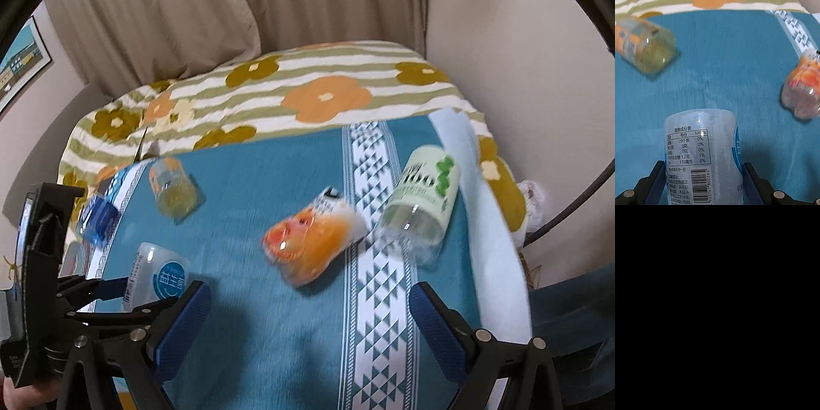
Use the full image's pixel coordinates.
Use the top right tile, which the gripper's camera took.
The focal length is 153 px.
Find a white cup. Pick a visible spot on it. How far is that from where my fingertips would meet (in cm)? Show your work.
Where the fingertips would meet: at (704, 165), depth ≈ 13.1 cm
White cup: at (702, 165), depth ≈ 8.3 cm
Forward = object depth - fingertip depth = 8.3 - 13.1 = -4.8 cm
Right of the fingertips ≈ -0.1 cm
Down from the fingertips ≈ -1.3 cm
Straight-line distance = √(forward² + right² + down²) = √((-4.8)² + (-0.1)² + (-1.3)²) = 5.0 cm
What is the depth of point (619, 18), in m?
0.458
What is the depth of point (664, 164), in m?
0.102
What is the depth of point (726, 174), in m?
0.085
